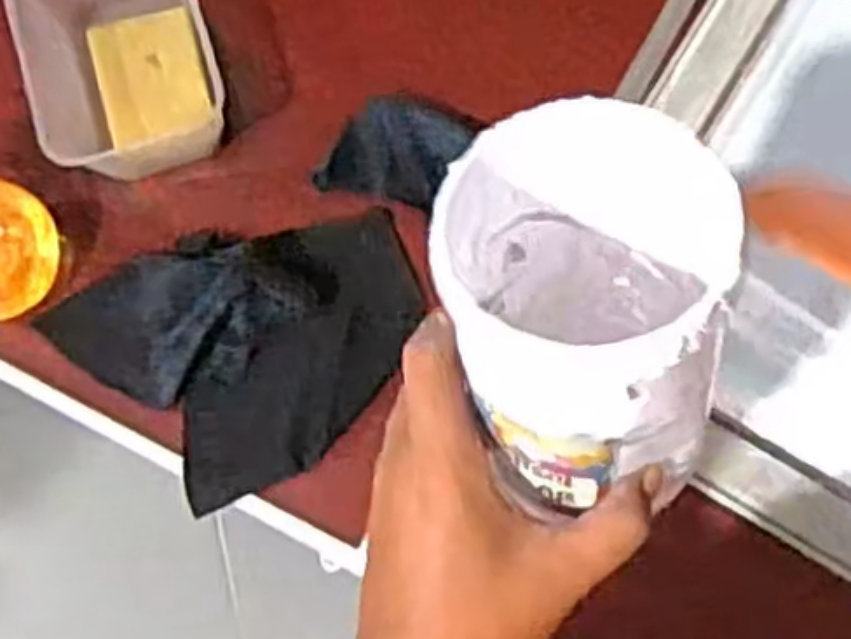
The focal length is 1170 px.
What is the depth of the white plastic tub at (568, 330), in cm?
41.3
